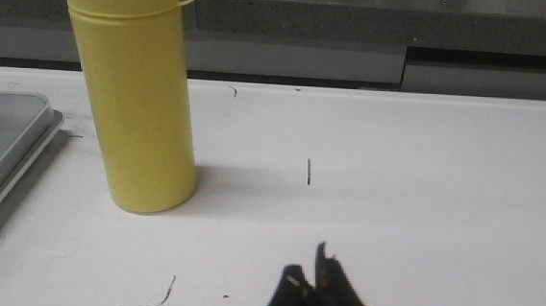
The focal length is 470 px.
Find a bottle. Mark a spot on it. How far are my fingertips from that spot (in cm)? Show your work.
Where the fingertips would meet: at (316, 299), depth ≈ 11.7 cm
Bottle: at (125, 11), depth ≈ 25.6 cm
Forward = object depth − fingertip depth = 25.6 − 11.7 = 13.9 cm
Right of the fingertips ≈ -9.9 cm
Down from the fingertips ≈ -11.7 cm
Straight-line distance = √(forward² + right² + down²) = √(13.9² + (-9.9)² + (-11.7)²) = 20.7 cm
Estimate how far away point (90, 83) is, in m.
0.292
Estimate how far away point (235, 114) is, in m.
0.471
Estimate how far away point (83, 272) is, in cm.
29.6
